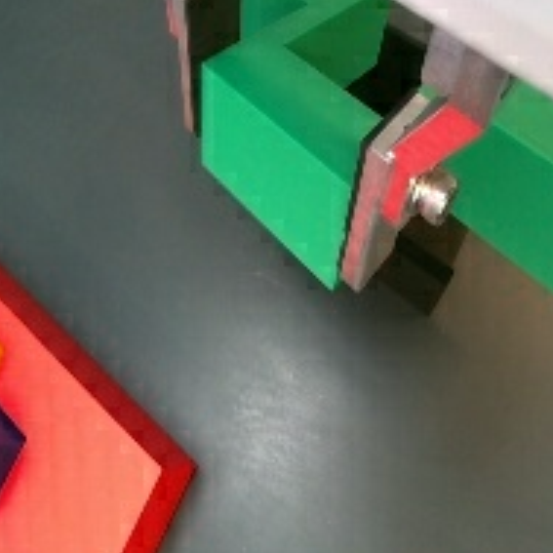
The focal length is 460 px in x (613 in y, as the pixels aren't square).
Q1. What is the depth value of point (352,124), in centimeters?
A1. Point (352,124) sits about 14.1 cm away.

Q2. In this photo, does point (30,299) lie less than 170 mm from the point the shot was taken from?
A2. no

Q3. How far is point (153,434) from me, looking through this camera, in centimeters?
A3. Around 23.4 cm.

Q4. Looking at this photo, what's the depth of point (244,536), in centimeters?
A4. Roughly 24.1 cm.

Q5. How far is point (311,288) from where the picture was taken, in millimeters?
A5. It's about 263 mm away.

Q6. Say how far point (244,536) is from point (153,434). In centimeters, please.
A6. About 6.3 cm, straight-line.

